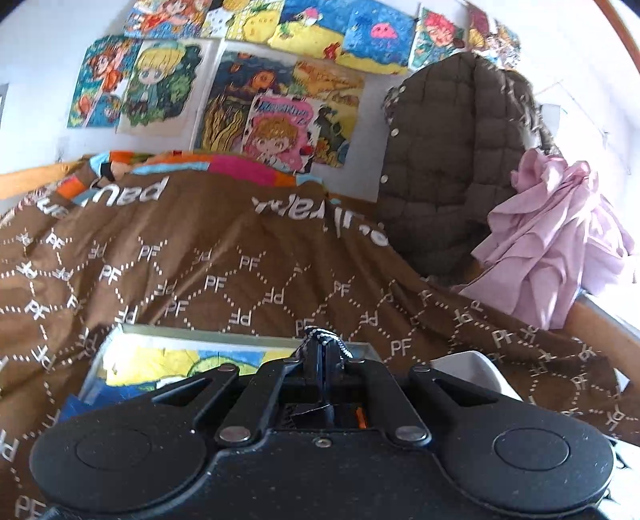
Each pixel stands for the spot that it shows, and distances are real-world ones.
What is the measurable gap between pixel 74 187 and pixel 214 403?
830 millimetres

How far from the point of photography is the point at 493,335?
1.239 feet

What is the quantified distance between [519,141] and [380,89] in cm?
61.3

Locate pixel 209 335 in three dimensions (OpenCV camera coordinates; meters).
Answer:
(-0.148, 0.078, 0.363)

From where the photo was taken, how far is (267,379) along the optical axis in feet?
0.279

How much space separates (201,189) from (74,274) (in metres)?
0.298

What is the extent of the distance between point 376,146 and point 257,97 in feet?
1.530

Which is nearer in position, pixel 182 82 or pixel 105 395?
pixel 105 395

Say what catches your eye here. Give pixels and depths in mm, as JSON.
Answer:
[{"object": "quilted brown coat", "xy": [448, 160], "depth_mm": 656}, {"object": "brown PF-patterned bedspread", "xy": [240, 260], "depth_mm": 494}]

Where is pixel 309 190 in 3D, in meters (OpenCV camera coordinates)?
(-0.031, -0.182, 0.621)

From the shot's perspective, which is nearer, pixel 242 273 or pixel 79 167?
pixel 242 273

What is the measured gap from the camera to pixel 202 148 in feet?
2.911

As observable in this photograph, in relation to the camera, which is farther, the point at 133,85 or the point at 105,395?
the point at 133,85

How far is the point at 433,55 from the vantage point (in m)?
0.917

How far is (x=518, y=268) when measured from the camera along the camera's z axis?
1.381 feet

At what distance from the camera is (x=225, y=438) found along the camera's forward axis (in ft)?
0.188

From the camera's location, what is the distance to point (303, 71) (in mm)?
860

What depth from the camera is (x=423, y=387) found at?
0.261 ft
